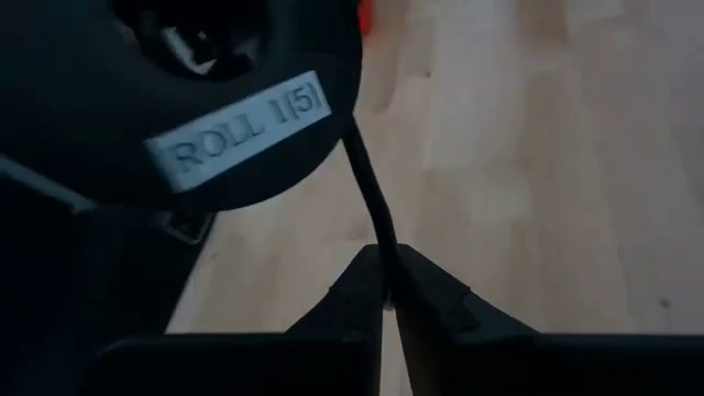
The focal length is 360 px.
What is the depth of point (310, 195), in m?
0.356
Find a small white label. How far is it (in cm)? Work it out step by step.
Pixel: (223, 138)
Edges: (229, 105), (251, 156)
Size in pixels = sqrt((251 - 229)^2 + (156 - 105)^2) = 56 px
Physical size: about 1.1 cm
Depth = focal length * physical size / size in pixels = 360 * 1.1 / 56 = 7.1 cm
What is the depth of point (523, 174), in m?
0.266
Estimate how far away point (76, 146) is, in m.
0.064
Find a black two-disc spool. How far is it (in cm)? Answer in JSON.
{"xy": [108, 87], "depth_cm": 6.3}
